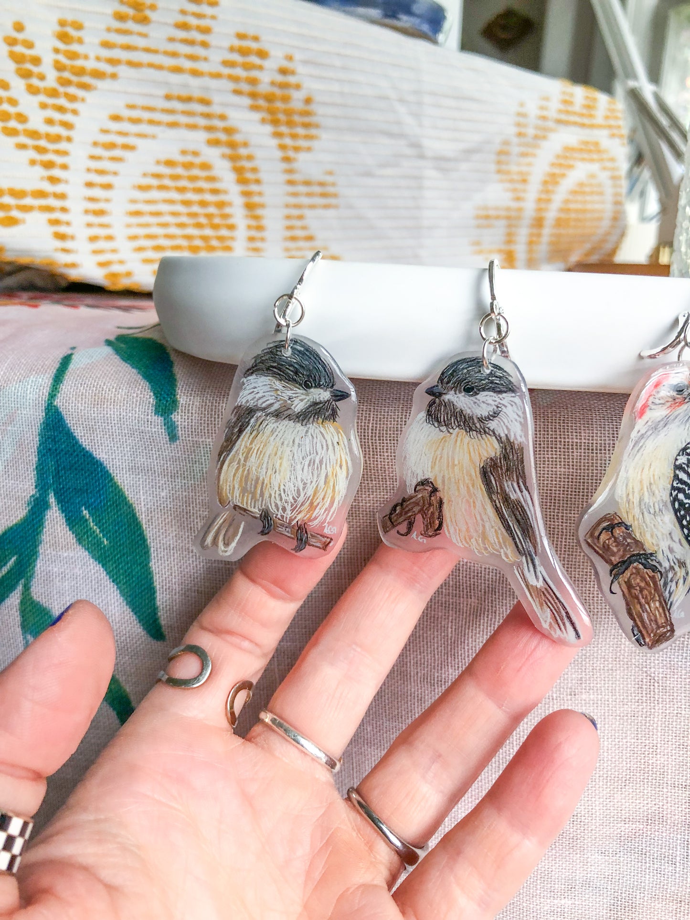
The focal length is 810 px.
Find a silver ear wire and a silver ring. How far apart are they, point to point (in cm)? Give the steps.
Silver ear wire: pixel (497, 322), depth ≈ 14.6 cm
Silver ring: pixel (300, 741), depth ≈ 16.5 cm
Offset in the image plane ≈ 8.9 cm
Depth offset = 16.5 − 14.6 = 1.9 cm
Total distance = √(offset in the image plane² + depth offset²) = √(8.9² + 1.9²) = 9.1 cm
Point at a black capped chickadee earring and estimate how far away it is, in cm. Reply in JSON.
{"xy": [480, 479], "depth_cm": 15.0}
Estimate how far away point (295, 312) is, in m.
0.153
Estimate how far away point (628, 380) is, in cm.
14.7
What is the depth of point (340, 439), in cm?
15.4
